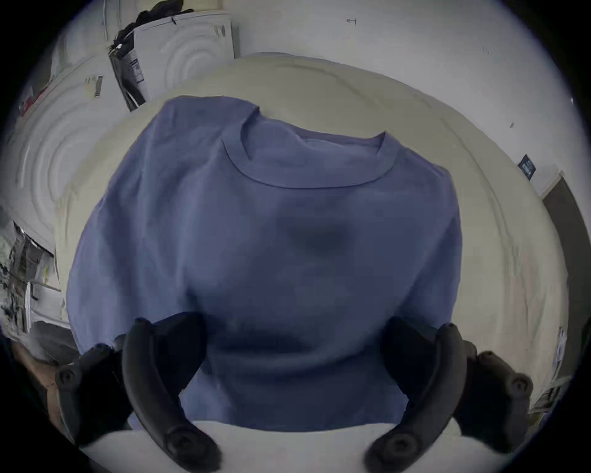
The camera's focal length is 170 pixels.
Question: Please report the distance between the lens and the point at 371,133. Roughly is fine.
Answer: ~14 centimetres

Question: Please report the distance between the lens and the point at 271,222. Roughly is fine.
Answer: ~11 centimetres

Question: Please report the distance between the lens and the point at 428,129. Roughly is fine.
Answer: ~17 centimetres

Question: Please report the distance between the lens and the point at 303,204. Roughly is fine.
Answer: ~11 centimetres

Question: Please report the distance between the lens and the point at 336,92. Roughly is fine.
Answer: ~20 centimetres

